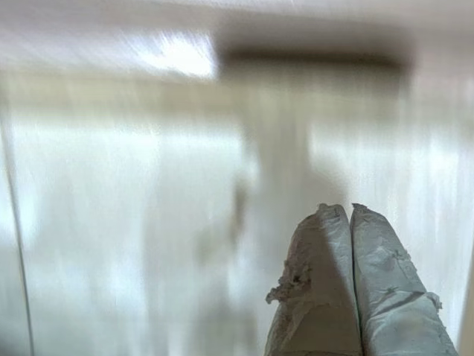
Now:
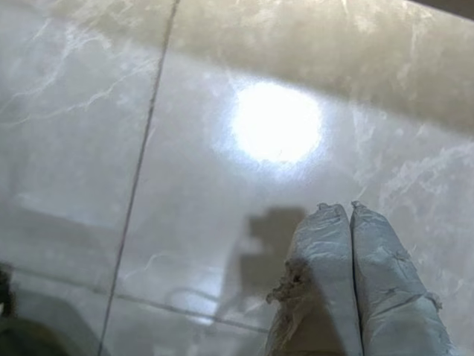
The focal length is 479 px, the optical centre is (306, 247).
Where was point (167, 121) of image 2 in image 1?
[27, 108]
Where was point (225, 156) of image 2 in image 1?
[107, 135]
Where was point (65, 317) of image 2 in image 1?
out of view
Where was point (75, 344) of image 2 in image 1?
out of view
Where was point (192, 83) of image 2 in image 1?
[42, 55]
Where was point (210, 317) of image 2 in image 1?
[143, 315]
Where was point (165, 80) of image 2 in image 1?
[9, 59]
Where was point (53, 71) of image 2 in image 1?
out of view
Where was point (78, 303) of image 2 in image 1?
out of view
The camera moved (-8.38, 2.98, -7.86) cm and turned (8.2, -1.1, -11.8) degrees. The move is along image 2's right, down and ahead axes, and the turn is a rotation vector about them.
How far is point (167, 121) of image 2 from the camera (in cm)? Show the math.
In image 1: (27, 108)
Lens distortion: small
Without the rotation = (27, 108) rotated by (-8.2, 1.1, 11.8) degrees = (75, 130)
Parallax in x = 75 - 167 = -92 px
Pixels from centre = 75 - 306 = -231 px
Depth = (focal length * move right - pixels from centre * move ahead) / parallax = (479 * (-8.38) - (-231) * (-7.86)) / (-92) = (-4014.02 - 1815.66) / (-92) = -5829.68 / (-92) = 63.4 cm
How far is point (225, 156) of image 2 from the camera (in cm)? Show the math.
In image 1: (107, 135)
Lens distortion: small
Without the rotation = (107, 135) rotated by (-8.2, 1.1, 11.8) degrees = (142, 170)
Parallax in x = 142 - 225 = -83 px
Pixels from centre = 142 - 306 = -164 px
Depth = (focal length * move right - pixels from centre * move ahead) / parallax = (479 * (-8.38) - (-164) * (-7.86)) / (-83) = (-4014.02 - 1289.04) / (-83) = -5303.06 / (-83) = 63.9 cm
